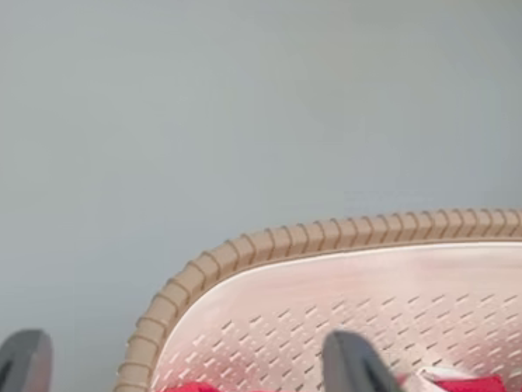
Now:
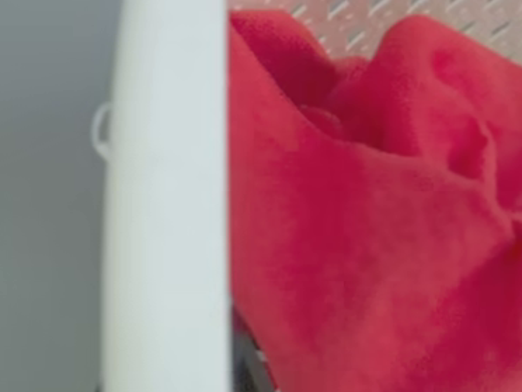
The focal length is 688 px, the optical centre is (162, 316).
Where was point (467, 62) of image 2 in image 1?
moved
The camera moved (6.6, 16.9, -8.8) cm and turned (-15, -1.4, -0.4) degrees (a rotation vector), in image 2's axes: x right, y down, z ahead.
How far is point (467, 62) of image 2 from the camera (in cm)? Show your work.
Same point in image 1: it moved, so can't triangulate
Depth by eye ≈ 13.8 cm
